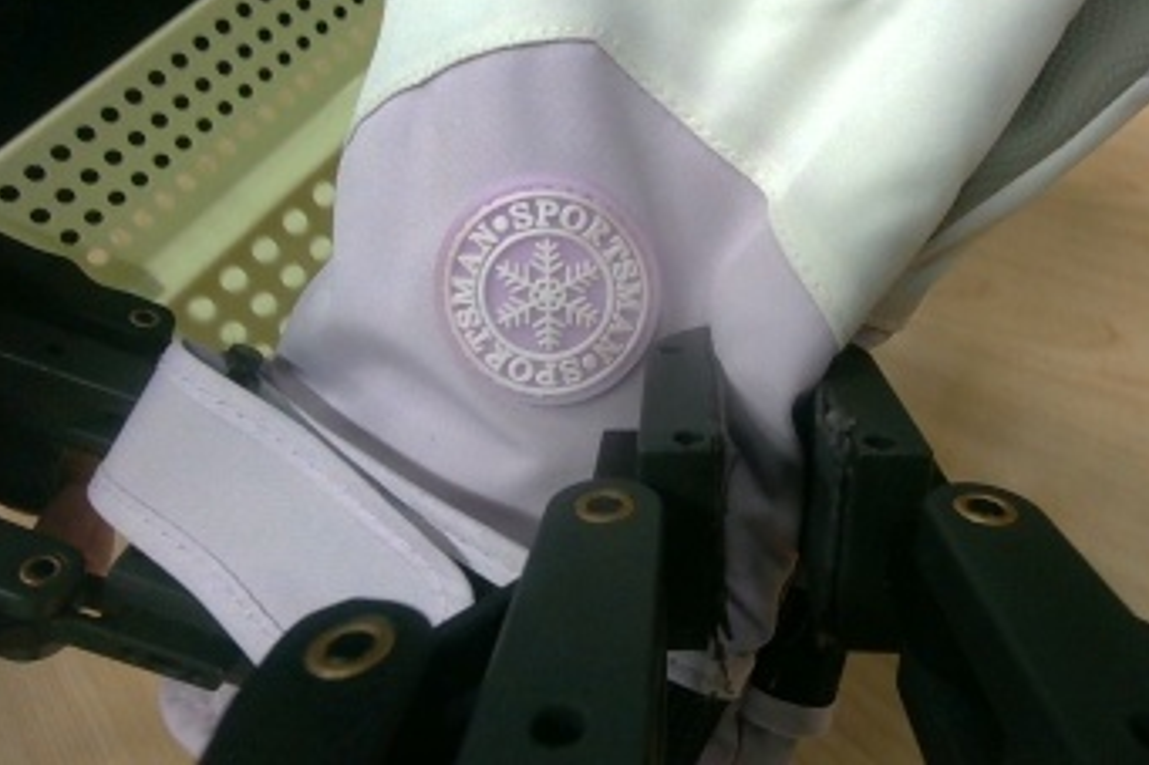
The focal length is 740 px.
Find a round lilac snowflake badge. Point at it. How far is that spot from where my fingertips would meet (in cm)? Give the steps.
Where the fingertips would meet: at (737, 402), depth ≈ 11.2 cm
Round lilac snowflake badge: at (544, 294), depth ≈ 9.7 cm
Ahead = object depth - fingertip depth = 9.7 - 11.2 = -1.5 cm
Right of the fingertips ≈ -2.7 cm
Down from the fingertips ≈ -1.5 cm
Distance = √(ahead² + right² + down²) = √((-1.5)² + (-2.7)² + (-1.5)²) = 3.4 cm
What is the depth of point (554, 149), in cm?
9.3
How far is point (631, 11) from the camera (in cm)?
9.2
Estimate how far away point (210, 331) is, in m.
0.260
